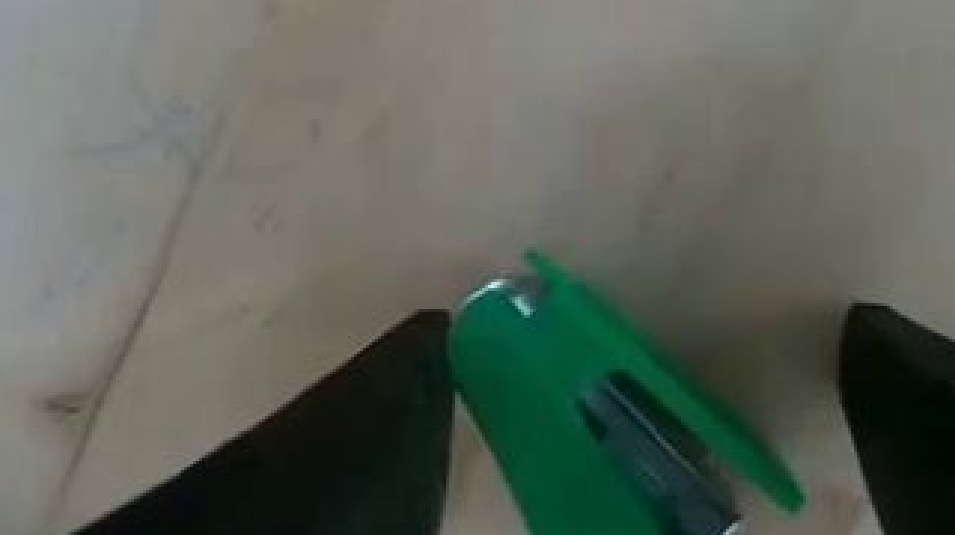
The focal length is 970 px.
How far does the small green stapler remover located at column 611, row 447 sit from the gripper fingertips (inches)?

0.6 in.

